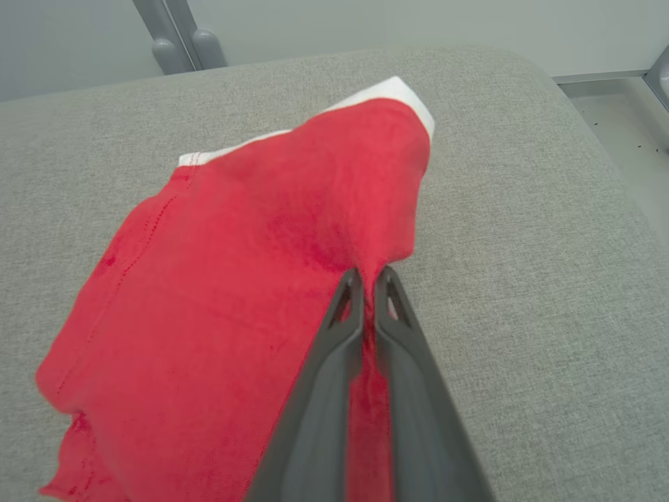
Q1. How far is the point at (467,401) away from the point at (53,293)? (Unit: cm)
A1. ~22.8 cm

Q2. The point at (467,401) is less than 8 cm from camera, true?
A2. no

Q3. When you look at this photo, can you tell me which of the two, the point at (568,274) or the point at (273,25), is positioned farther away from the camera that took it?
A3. the point at (273,25)

